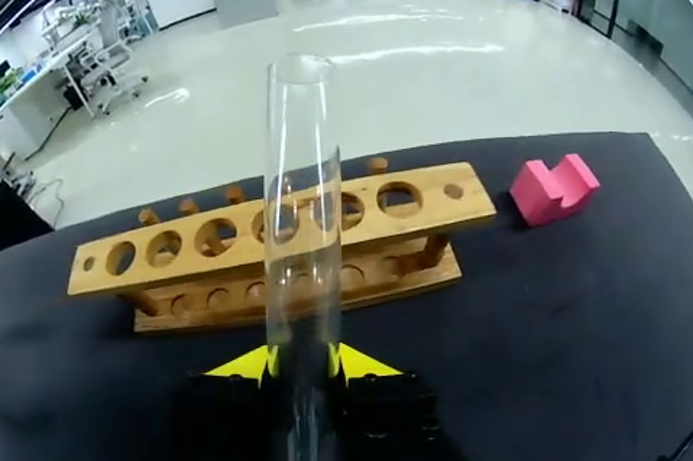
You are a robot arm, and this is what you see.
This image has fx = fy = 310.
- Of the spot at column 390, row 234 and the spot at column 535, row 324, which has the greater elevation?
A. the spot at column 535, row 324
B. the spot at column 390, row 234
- B. the spot at column 390, row 234
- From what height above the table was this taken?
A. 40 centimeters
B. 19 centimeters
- B. 19 centimeters
